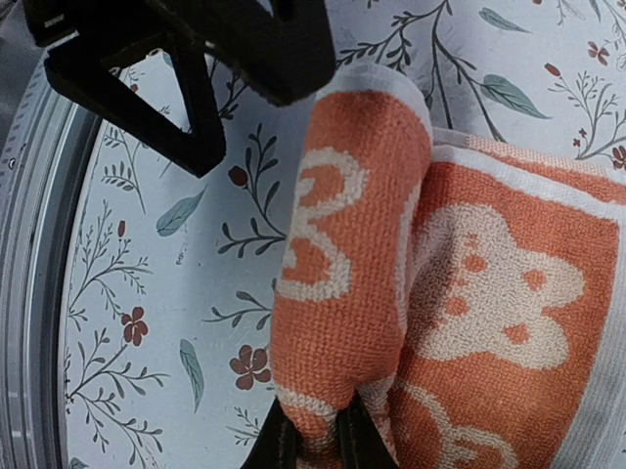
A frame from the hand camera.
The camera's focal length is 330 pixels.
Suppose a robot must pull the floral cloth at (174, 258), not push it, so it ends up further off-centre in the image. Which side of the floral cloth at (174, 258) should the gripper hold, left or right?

left

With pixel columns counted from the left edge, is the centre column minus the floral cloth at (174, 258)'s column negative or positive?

positive

